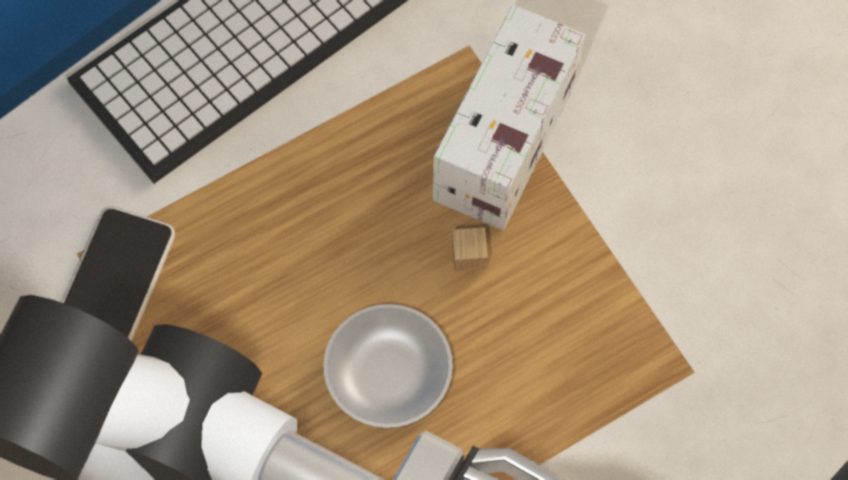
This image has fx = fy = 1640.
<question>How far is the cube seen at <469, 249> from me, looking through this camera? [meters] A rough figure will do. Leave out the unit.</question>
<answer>1.4</answer>
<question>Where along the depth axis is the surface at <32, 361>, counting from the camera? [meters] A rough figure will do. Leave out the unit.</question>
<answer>0.9</answer>
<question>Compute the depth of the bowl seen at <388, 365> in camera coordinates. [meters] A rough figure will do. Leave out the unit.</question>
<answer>1.4</answer>
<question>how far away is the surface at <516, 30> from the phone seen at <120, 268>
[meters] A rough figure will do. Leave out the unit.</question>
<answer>0.4</answer>
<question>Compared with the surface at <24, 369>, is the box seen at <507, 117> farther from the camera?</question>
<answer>yes</answer>
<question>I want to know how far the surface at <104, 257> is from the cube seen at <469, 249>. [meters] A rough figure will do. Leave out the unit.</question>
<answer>0.3</answer>
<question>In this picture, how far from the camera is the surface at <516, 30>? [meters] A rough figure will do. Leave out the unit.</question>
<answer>1.4</answer>
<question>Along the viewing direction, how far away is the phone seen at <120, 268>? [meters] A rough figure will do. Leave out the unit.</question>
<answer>1.4</answer>
